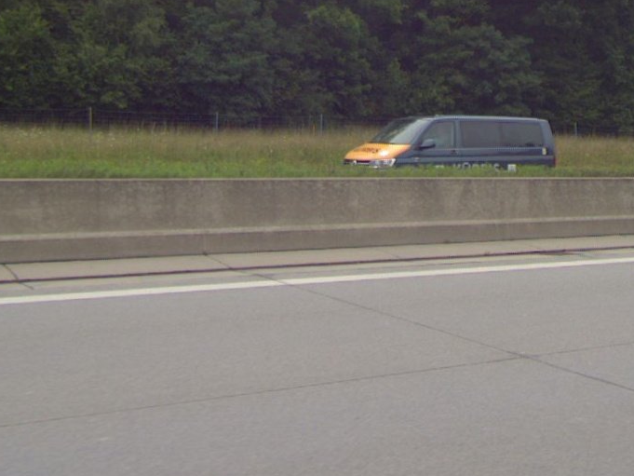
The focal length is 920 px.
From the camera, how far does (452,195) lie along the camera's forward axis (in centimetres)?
1372

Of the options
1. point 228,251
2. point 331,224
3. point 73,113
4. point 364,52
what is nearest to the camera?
point 228,251

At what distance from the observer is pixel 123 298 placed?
8.37 metres

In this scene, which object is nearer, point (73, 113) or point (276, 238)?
point (276, 238)

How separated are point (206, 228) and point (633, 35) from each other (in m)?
59.9

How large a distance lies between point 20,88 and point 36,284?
124ft

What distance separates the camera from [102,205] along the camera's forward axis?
36.2 feet

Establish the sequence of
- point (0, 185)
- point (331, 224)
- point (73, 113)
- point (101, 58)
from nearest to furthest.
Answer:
point (0, 185), point (331, 224), point (101, 58), point (73, 113)

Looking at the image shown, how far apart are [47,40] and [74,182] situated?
120ft

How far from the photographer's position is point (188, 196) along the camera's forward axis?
11579 mm

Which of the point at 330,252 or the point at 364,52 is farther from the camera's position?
the point at 364,52

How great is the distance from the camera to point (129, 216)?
11.2 metres

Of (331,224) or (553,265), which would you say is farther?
(331,224)

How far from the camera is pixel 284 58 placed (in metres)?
50.7

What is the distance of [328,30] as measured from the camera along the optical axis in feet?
175

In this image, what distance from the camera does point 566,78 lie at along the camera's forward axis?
61.9 meters

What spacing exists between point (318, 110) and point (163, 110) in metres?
9.71

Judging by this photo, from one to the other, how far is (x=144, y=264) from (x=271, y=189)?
91.8 inches

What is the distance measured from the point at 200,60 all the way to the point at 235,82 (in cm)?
229

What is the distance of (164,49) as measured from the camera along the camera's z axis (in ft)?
155

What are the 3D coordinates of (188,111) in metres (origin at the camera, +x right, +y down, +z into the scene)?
(-7.12, -6.76, 50.37)

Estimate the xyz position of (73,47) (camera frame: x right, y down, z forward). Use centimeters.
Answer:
(-1244, -932, 4621)

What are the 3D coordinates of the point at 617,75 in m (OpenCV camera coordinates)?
(21.68, -11.17, 65.06)
